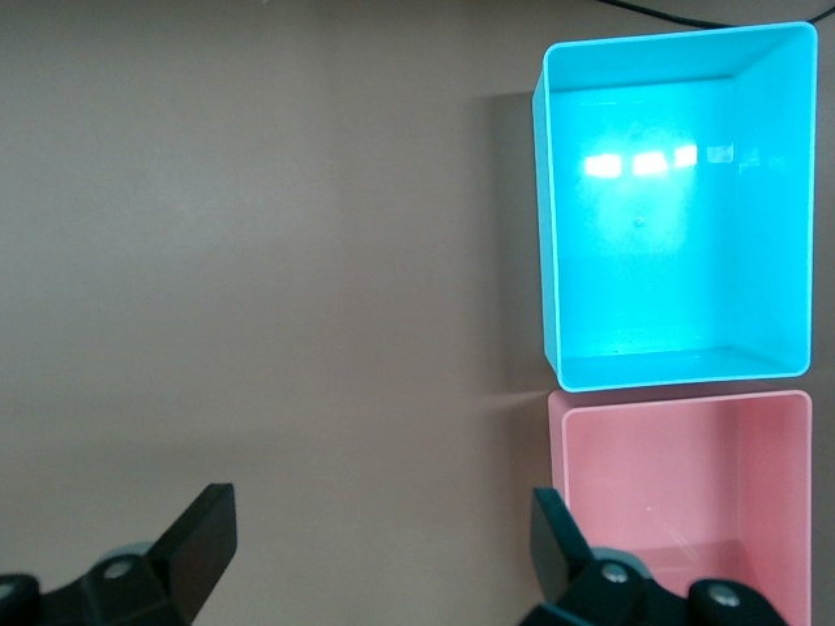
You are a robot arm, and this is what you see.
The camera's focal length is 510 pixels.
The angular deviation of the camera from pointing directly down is 7°.
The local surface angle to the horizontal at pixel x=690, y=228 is 0°.
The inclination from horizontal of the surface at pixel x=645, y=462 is 0°.
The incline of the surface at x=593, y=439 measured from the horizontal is 0°.
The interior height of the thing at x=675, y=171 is 9.4 cm.
